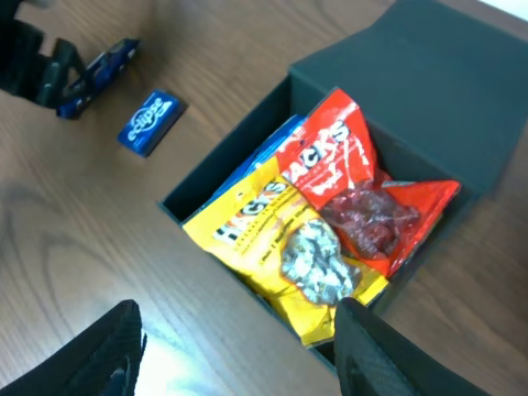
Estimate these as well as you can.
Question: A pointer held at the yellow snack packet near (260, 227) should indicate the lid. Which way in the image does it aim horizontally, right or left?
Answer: right

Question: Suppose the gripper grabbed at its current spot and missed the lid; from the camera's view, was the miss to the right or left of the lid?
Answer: left

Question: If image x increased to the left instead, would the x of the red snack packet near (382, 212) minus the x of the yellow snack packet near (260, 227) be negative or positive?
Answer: negative

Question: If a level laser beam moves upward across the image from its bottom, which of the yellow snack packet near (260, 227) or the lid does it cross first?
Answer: the yellow snack packet

